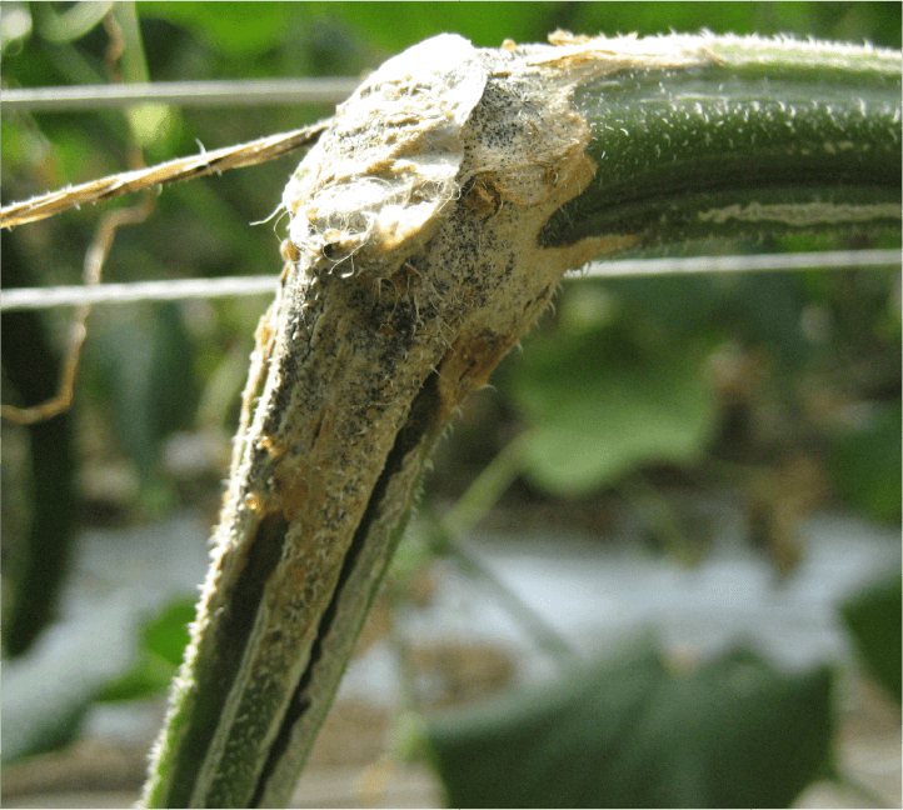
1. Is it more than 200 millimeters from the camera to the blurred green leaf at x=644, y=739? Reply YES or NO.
YES.
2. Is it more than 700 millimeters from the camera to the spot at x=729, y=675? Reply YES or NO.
NO.
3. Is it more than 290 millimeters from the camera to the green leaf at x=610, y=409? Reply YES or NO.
YES.
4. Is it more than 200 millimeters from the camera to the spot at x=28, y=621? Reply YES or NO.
YES.
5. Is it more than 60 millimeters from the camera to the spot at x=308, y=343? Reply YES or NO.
YES.
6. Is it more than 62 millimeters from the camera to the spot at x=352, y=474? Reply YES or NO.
YES.
